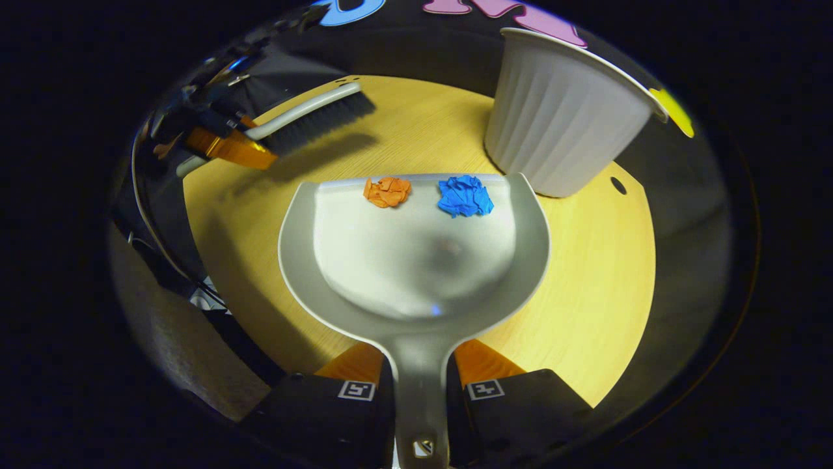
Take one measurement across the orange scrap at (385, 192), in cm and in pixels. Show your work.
Real span ≈ 4.4 cm
Edge pixels: (363, 192), (410, 192)
Apparent span = 410 − 363 = 47 px
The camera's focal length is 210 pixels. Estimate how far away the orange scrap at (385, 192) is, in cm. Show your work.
Distance = focal length × real span ÷ apparent span = 210 × 4.4 ÷ 47 = 19.7 cm
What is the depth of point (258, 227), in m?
0.221
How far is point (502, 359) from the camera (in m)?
0.088
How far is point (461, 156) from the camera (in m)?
0.280
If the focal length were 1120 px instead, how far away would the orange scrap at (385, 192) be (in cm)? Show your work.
Distance = focal length × real span ÷ apparent span = 1120 × 4.4 ÷ 47 = 104.9 cm
